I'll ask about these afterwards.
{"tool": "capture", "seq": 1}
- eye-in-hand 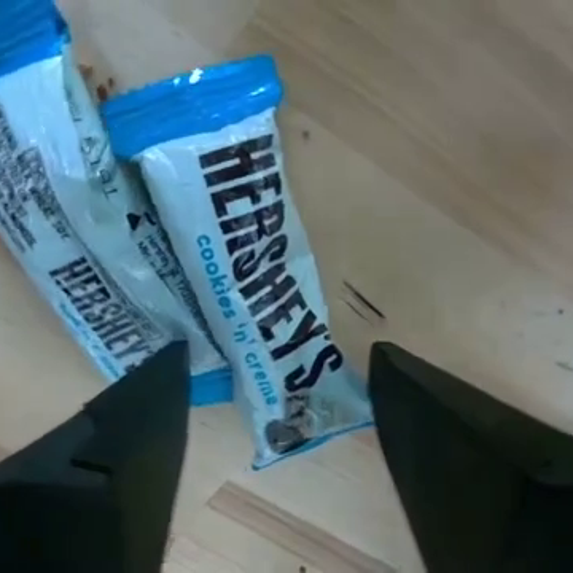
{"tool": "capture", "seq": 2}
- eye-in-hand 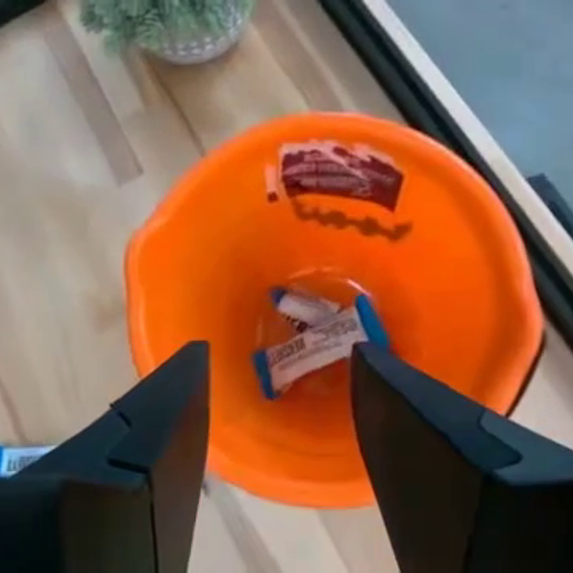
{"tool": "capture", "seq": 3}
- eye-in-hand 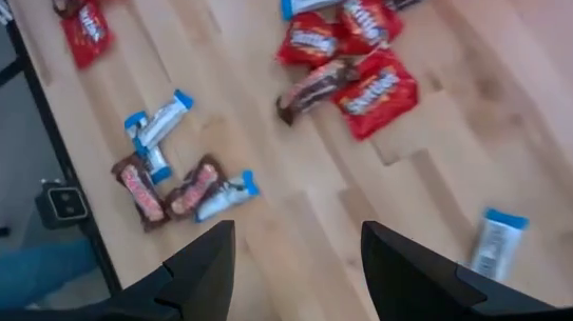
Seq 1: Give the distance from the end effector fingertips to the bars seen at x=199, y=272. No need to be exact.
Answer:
That's about 31 millimetres.
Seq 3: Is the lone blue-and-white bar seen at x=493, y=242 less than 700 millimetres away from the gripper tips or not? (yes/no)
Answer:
yes
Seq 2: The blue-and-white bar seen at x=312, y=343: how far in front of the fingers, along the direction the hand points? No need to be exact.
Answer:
Approx. 182 millimetres.
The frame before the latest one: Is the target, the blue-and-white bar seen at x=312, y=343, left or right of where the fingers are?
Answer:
Easy: right.
